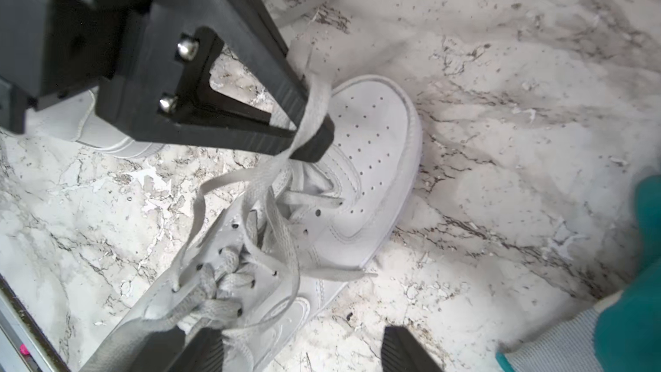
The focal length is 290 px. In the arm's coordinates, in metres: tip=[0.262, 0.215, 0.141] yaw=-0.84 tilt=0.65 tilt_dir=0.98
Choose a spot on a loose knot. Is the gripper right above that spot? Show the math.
Loose knot: at (218, 278)
Where the gripper would land: (322, 293)
Error right in the picture ≈ -0.044 m
Error up in the picture ≈ 0.014 m
Picture right, in the arm's axes = (cos(yaw), sin(yaw)) = (cos(-0.84), sin(-0.84)) = (0.667, -0.745)
Picture up, in the arm's axes = (-sin(yaw), cos(yaw)) = (0.745, 0.667)
Move = error right * picture right + error up * picture up = -0.044 * (0.667, -0.745) + 0.014 * (0.745, 0.667) = (-0.019, 0.042) m
Target = tip + move = (0.262, 0.215) + (-0.019, 0.042) = (0.243, 0.257) m
Distance to move = sqrt((-0.019)^2 + 0.042^2) = 0.046 m
Lined up (within 0.02 m)? 0.046 >= 0.02, so no
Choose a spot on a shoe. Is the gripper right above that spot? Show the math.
Shoe: at (362, 174)
Where the gripper would land: (322, 293)
Error right in the picture ≈ 0.027 m
Error up in the picture ≈ 0.067 m
Picture right, in the arm's axes = (cos(yaw), sin(yaw)) = (cos(-0.84), sin(-0.84)) = (0.667, -0.745)
Picture up, in the arm's axes = (-sin(yaw), cos(yaw)) = (0.745, 0.667)
Move = error right * picture right + error up * picture up = 0.027 * (0.667, -0.745) + 0.067 * (0.745, 0.667) = (0.068, 0.025) m
Target = tip + move = (0.262, 0.215) + (0.068, 0.025) = (0.330, 0.240) m
Distance to move = sqrt(0.068^2 + 0.025^2) = 0.072 m
Lined up (within 0.02 m)? 0.072 >= 0.02, so no
